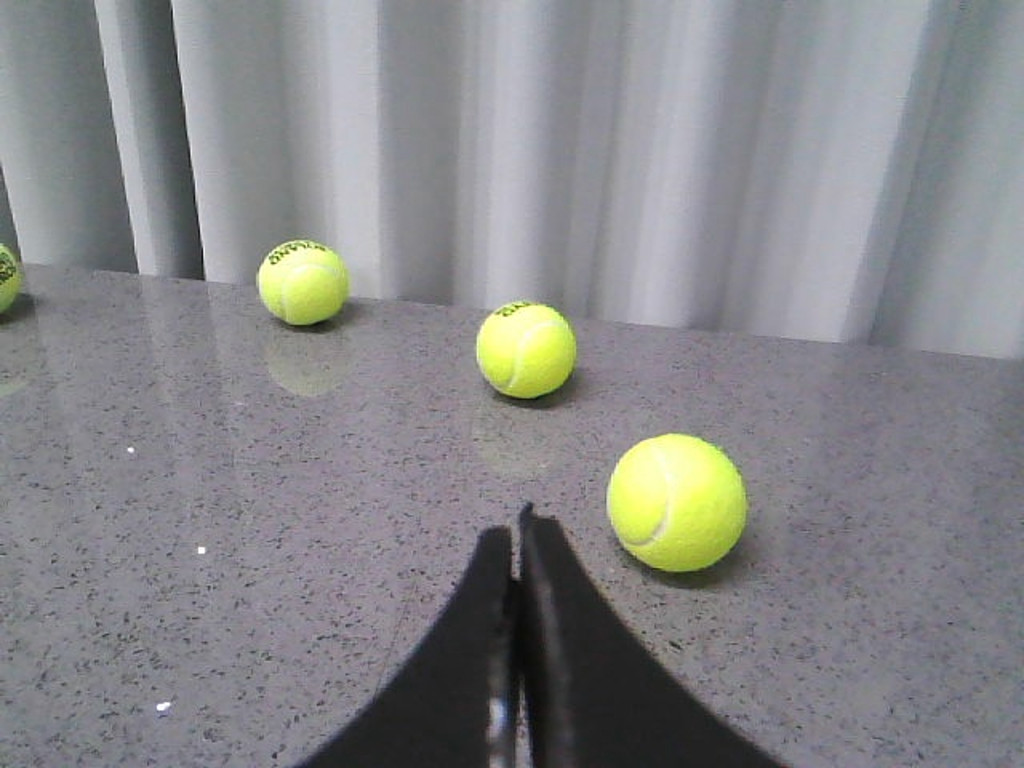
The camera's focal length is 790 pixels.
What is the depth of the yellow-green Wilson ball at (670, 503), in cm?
37.5
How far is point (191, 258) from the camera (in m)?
0.727
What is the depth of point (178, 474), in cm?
44.7
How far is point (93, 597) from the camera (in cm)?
36.0
